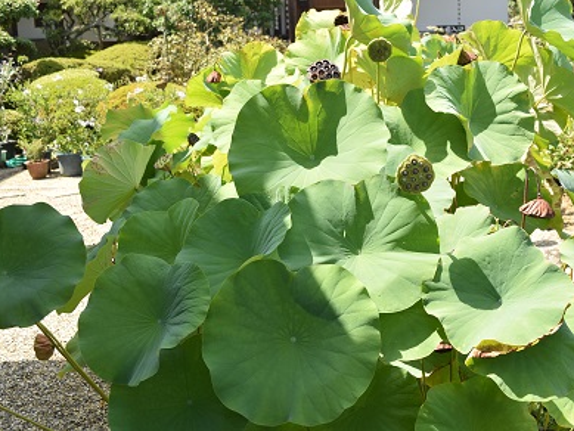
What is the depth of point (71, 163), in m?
8.484
